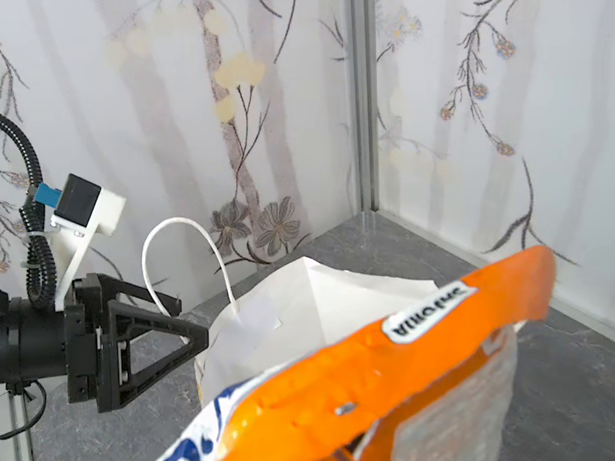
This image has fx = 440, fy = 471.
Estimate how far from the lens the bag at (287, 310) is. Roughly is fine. 40 cm.
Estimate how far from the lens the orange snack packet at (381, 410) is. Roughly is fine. 9 cm.
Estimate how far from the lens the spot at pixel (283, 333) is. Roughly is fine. 39 cm.
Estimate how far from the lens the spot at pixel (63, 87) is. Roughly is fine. 53 cm.
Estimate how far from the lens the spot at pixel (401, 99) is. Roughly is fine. 80 cm.
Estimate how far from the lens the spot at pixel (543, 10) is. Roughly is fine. 59 cm.
